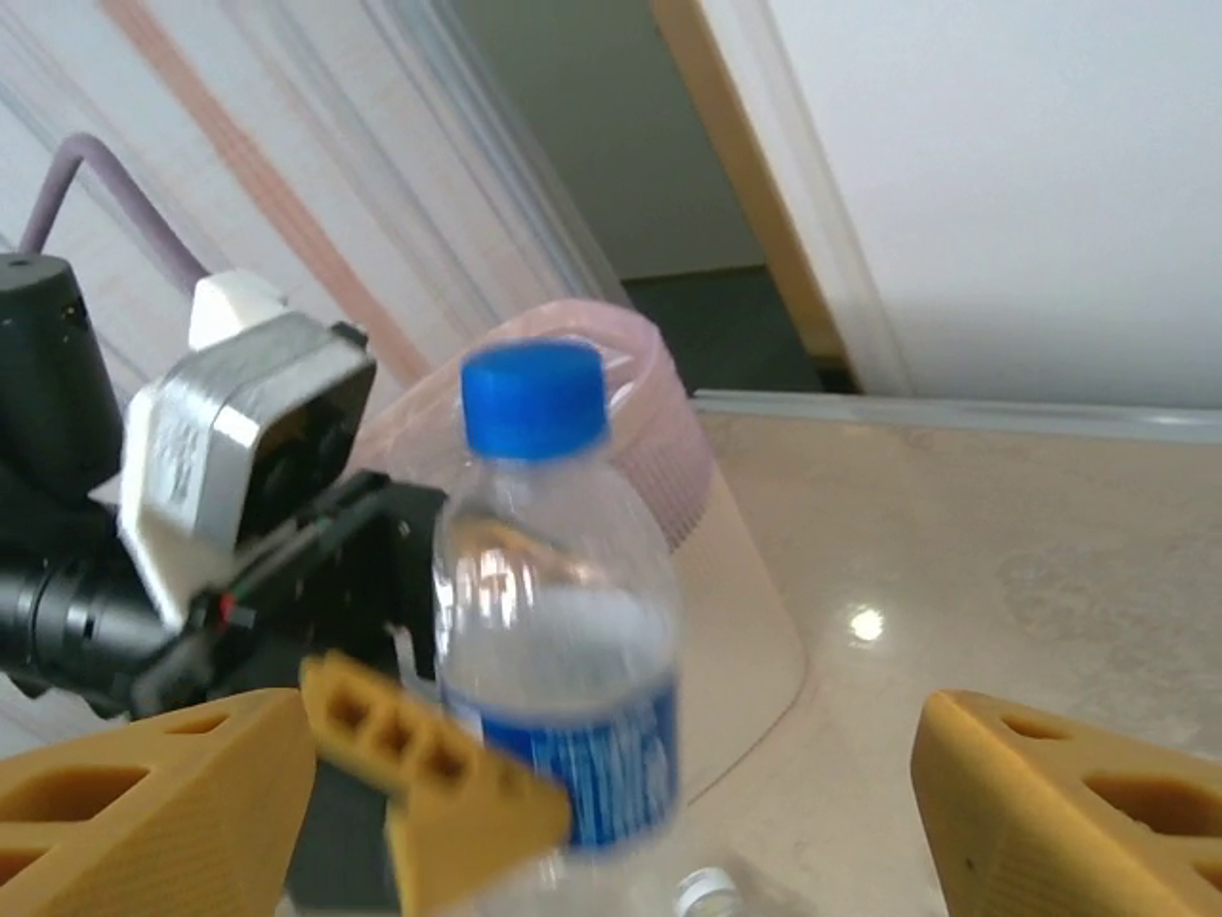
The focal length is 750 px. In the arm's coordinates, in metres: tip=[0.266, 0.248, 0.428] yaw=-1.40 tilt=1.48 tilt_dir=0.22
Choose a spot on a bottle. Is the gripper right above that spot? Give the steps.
Bottle: pixel (554, 648)
Where the gripper would land: below the image
Error right in the image ~ -0.030 m
Error up in the image ~ 0.050 m
Image right, in the arm's axes = (cos(yaw), sin(yaw)) = (cos(-1.40), sin(-1.40)) = (0.170, -0.985)
Image up, in the arm's axes = (-sin(yaw), cos(yaw)) = (0.985, 0.170)
Move = error right * image right + error up * image up = -0.030 * (0.170, -0.985) + 0.050 * (0.985, 0.170) = (0.044, 0.038) m
New position = tip + move = (0.266, 0.248) + (0.044, 0.038) = (0.310, 0.286) m
Distance to move = sqrt(0.044**2 + 0.038**2) = 0.058 m
Lined up (within 0.02 m)? 0.058 >= 0.02, so no
